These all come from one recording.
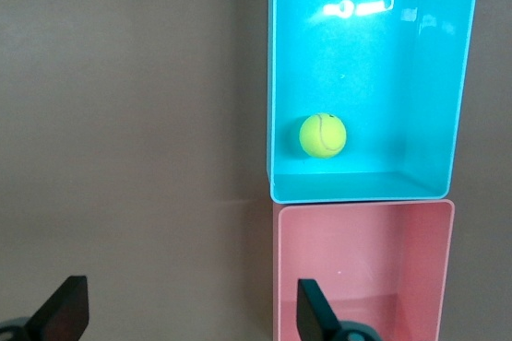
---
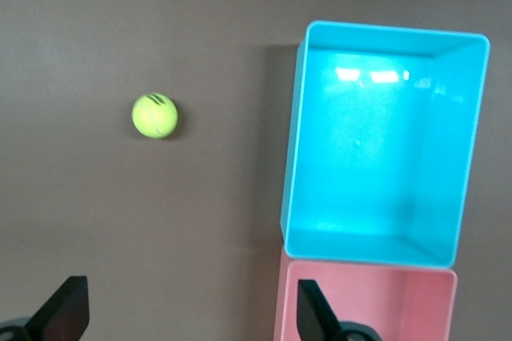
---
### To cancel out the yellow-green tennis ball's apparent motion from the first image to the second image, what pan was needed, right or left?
left

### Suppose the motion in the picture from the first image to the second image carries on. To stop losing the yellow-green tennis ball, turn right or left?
left

